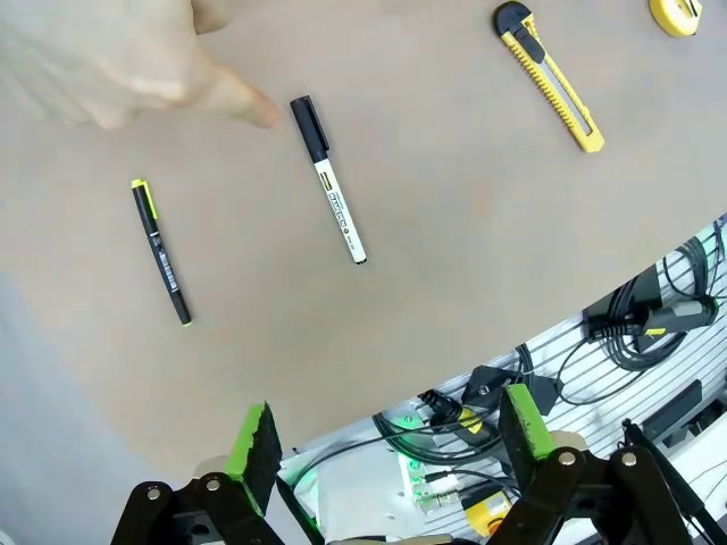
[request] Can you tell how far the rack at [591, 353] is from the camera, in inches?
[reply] 21.6 inches
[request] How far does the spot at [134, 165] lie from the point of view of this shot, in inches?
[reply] 11.8 inches
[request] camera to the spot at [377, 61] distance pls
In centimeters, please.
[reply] 28.3 centimeters
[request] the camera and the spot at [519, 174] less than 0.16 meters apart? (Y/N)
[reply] N
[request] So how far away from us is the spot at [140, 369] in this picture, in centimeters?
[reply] 36.3 centimeters
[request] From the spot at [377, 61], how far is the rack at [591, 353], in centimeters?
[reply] 50.9 centimeters
